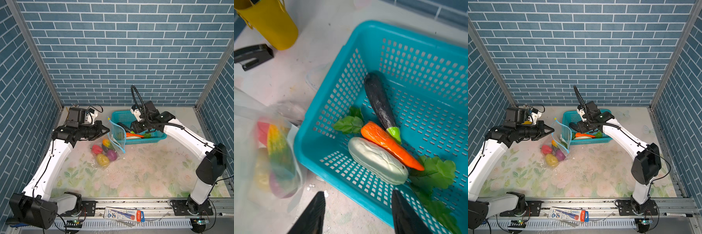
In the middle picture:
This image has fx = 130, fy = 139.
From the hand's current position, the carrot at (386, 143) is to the right.
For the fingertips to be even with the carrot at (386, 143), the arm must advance 15.6 cm.
